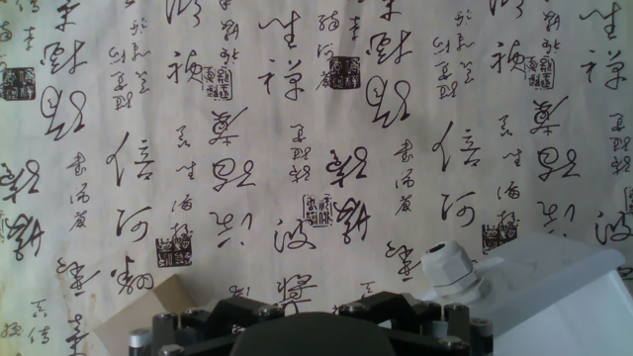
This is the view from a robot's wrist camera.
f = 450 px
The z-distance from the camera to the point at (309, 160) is 16 inches.
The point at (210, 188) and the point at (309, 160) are 4 inches apart.
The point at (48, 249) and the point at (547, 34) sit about 19 inches from each other.
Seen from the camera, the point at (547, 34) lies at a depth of 16 inches.
